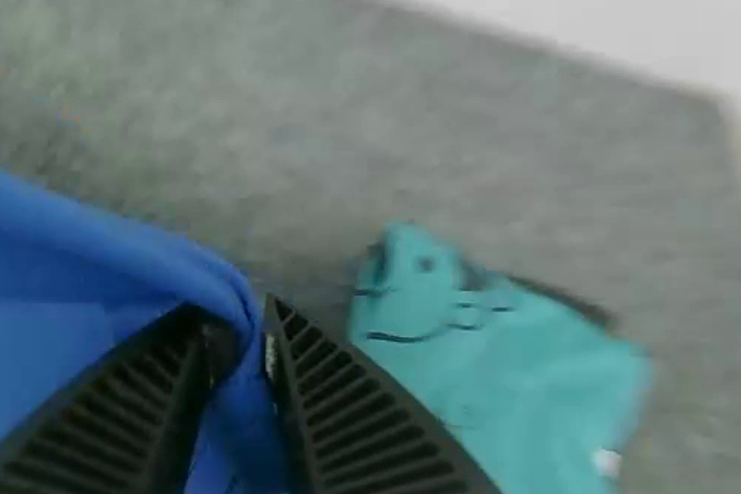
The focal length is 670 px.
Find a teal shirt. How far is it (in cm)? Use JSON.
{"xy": [483, 370], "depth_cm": 33.4}
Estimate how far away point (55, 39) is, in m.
0.400
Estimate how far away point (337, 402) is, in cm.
10.0
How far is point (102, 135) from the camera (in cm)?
38.0
